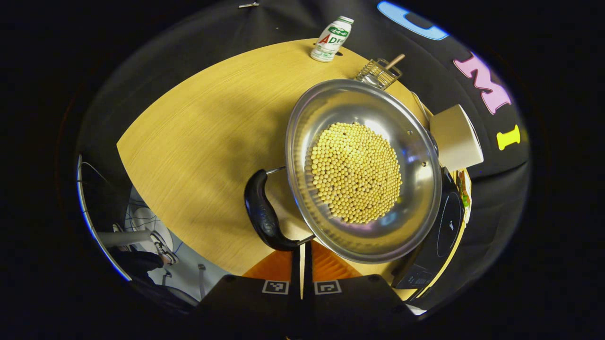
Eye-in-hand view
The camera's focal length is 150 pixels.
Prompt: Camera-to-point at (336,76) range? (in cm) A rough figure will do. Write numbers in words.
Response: Twenty-eight centimetres

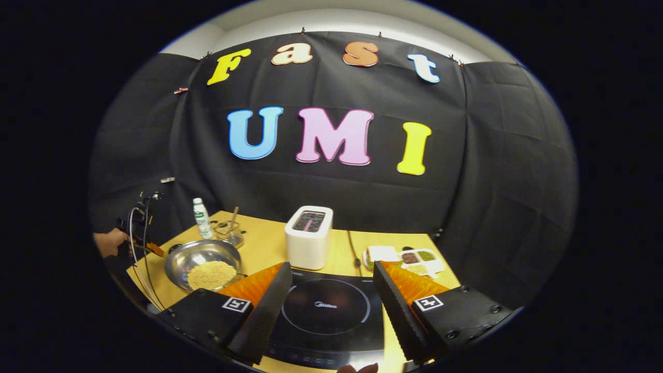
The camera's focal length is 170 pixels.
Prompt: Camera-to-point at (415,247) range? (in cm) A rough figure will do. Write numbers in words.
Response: Sixty-one centimetres

